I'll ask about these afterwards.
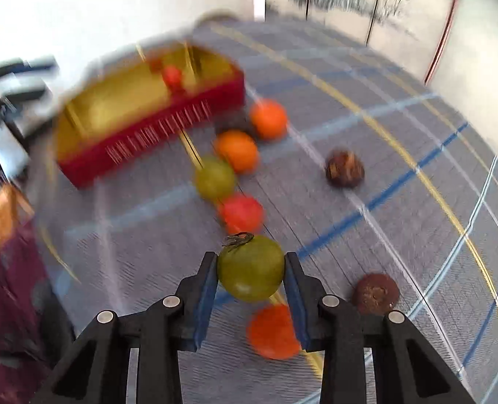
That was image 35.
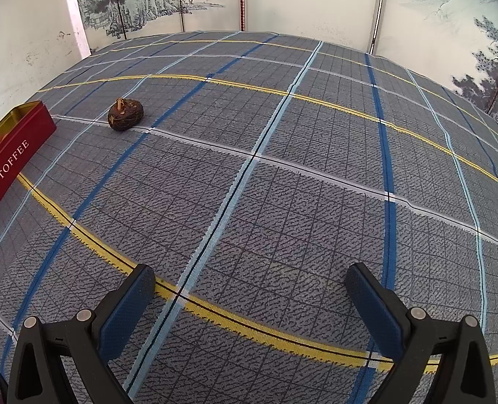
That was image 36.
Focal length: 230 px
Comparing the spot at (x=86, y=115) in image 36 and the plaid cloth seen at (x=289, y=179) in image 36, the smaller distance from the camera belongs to the plaid cloth seen at (x=289, y=179) in image 36.
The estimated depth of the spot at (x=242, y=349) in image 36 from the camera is 9.1 cm.
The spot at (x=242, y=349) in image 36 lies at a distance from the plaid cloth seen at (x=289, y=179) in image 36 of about 11.0 cm.
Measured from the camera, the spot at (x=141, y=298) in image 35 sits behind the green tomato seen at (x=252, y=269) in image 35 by 4.3 cm.
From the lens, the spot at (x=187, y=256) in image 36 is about 12.0 cm away.
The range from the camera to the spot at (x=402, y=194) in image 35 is 20.1 cm.
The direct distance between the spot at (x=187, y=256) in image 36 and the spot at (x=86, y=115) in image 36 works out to 25.7 cm.
